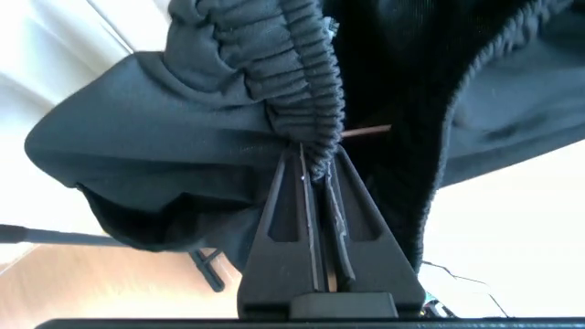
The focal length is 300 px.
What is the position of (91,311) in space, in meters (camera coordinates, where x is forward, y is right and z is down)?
(1.113, -0.751, 0.556)

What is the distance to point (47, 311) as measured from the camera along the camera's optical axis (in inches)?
44.72

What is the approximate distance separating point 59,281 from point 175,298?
49.3 cm

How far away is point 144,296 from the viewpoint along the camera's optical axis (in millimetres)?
1124

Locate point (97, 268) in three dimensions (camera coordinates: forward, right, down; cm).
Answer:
(118.1, -77.3, 41.6)

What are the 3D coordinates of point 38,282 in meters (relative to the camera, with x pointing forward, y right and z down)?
(1.179, -1.008, 0.475)

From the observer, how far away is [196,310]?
42.79 inches

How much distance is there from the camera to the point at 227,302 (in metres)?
1.089

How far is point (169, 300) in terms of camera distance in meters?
1.109

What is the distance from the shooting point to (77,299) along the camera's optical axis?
1.141 m

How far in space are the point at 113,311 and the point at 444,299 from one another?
1.159 metres

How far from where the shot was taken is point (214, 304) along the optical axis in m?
1.088

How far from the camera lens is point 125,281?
3.775 feet

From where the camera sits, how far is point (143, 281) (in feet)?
3.760
